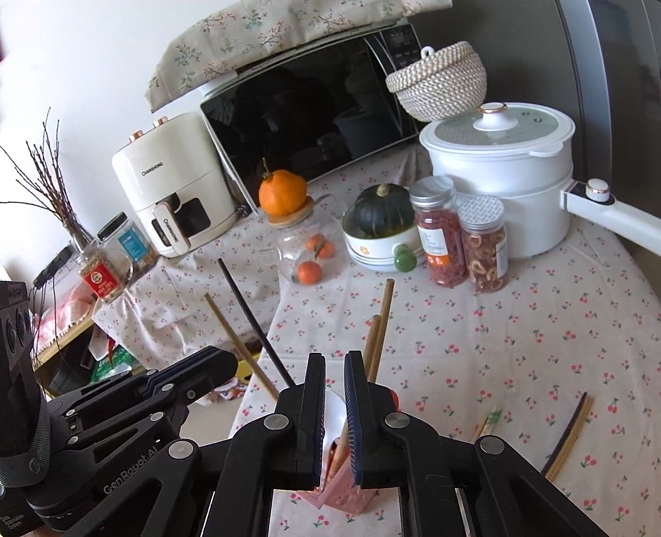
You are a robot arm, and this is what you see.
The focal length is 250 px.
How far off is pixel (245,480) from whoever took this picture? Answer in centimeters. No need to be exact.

6

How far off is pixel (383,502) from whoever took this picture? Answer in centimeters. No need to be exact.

24

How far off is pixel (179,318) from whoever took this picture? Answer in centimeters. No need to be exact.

67

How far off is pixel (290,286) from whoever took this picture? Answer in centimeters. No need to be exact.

56

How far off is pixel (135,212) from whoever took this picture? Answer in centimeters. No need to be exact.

60

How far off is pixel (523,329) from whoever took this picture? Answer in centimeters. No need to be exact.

32

